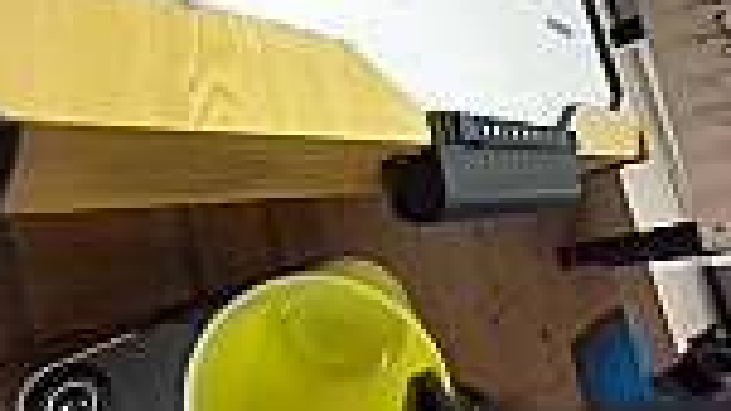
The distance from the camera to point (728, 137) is 160 centimeters.
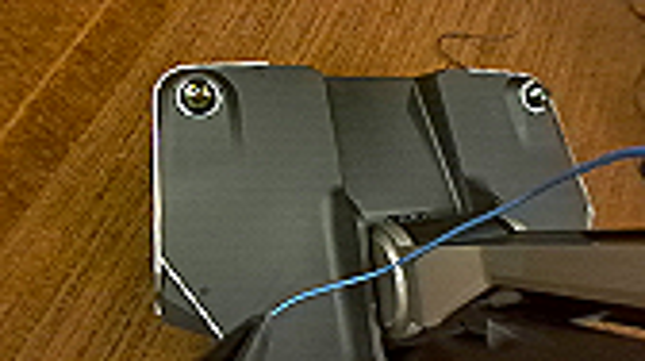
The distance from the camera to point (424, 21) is 91 centimeters.
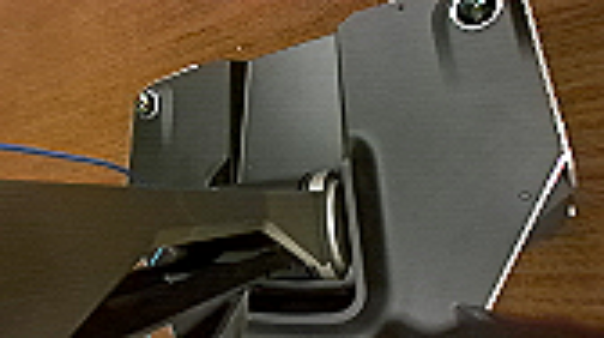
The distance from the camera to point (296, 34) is 77 centimeters.
